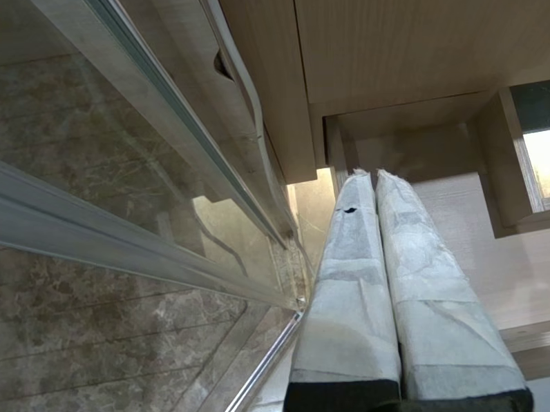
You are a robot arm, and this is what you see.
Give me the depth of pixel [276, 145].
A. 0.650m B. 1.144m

A

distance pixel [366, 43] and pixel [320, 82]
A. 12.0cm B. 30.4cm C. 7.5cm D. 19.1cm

C

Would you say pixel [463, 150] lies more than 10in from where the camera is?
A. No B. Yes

B

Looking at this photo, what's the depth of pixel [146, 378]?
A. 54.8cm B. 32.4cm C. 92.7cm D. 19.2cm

C

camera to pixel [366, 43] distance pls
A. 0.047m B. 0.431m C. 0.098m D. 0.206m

B

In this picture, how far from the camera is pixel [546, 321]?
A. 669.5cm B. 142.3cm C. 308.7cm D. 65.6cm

D

